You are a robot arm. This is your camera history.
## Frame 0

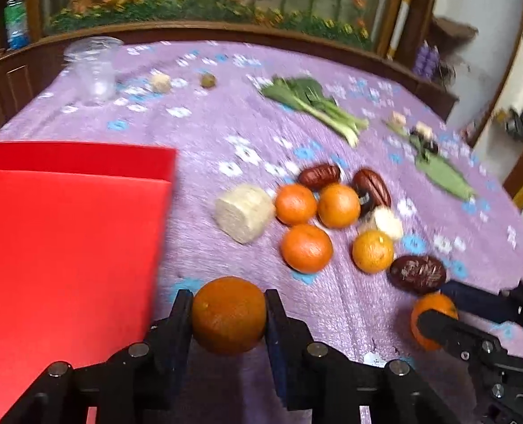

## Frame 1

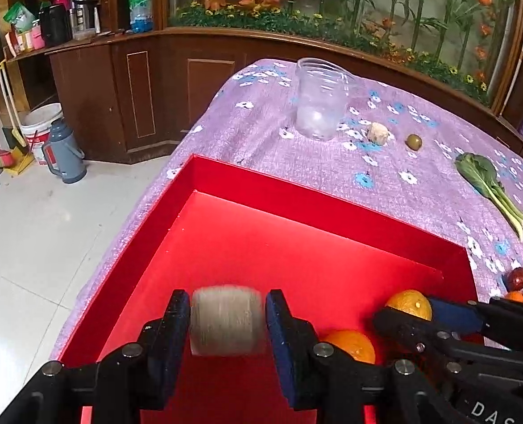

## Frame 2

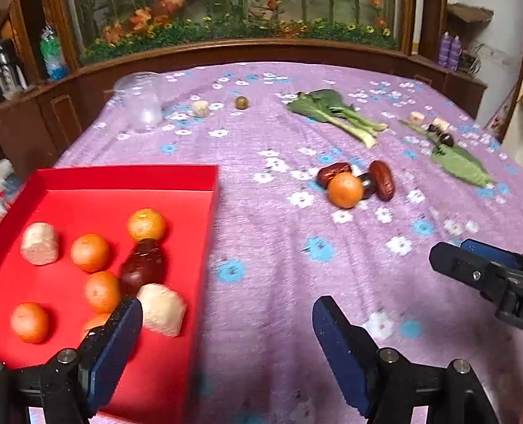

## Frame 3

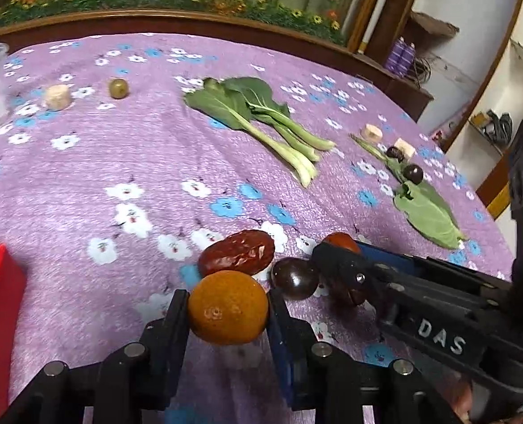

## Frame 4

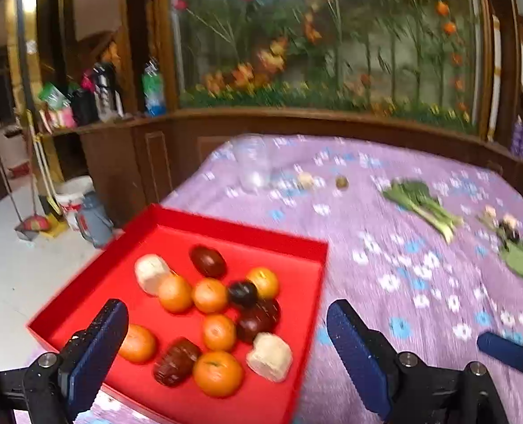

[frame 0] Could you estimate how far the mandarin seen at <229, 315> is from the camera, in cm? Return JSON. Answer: {"value_cm": 10.1}
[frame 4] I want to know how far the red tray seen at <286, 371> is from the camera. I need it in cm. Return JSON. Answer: {"value_cm": 18.5}
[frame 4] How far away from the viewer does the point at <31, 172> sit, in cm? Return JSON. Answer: {"value_cm": 157.1}
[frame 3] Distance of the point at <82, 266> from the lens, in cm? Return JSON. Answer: {"value_cm": 13.0}
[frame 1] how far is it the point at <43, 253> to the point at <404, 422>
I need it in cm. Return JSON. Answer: {"value_cm": 135.9}
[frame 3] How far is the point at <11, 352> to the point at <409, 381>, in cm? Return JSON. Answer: {"value_cm": 17.1}
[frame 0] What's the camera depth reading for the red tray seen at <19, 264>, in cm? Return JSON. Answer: {"value_cm": 12.8}
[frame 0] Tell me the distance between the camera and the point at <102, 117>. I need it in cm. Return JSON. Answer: {"value_cm": 27.9}
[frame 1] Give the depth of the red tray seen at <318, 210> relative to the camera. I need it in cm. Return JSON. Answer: {"value_cm": 19.5}
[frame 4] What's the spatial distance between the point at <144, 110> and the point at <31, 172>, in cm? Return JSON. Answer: {"value_cm": 114.7}
